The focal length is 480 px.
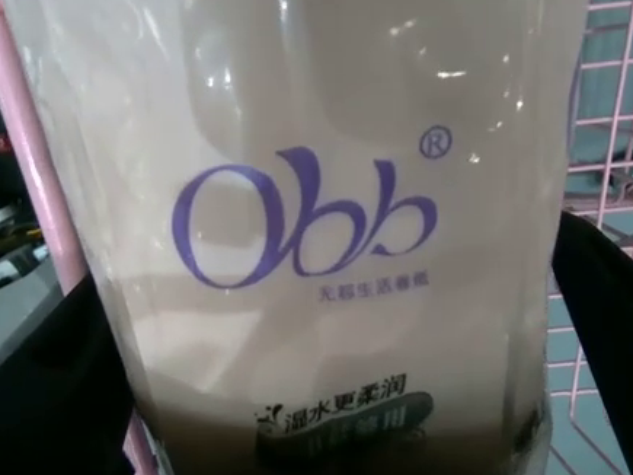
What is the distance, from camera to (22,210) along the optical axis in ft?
2.237

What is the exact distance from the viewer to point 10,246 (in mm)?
742

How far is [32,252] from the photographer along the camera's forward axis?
727mm

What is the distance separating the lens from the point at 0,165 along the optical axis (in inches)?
23.80
